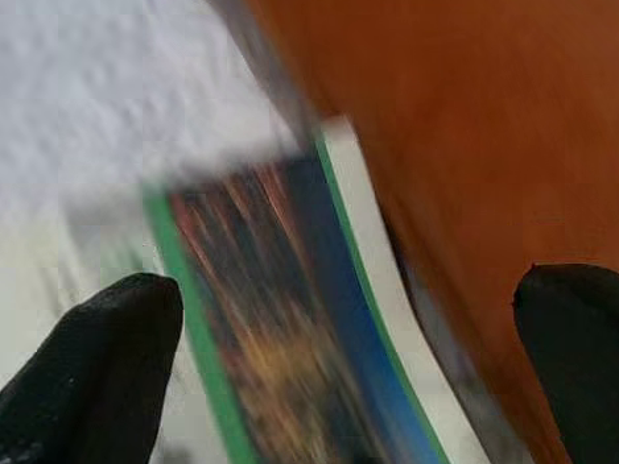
From where this photo was taken, how far away is the surface at x=69, y=363? In centimetres, please. Answer in JSON. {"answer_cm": 6.5}
Determine whether the surface at x=61, y=5 or the surface at x=566, y=174 is closer to the camera. Answer in JSON. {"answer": "surface at x=566, y=174"}
Distance of the surface at x=69, y=363 relative to the surface at x=372, y=29? In centimetres, please. Answer in JSON. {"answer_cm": 19.6}
Which would the camera see as farther away: the surface at x=172, y=462 or the surface at x=372, y=29? Answer in JSON. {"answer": "surface at x=372, y=29"}
what depth is the surface at x=490, y=23 at
In centimetres, please. Answer in JSON. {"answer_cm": 20.9}
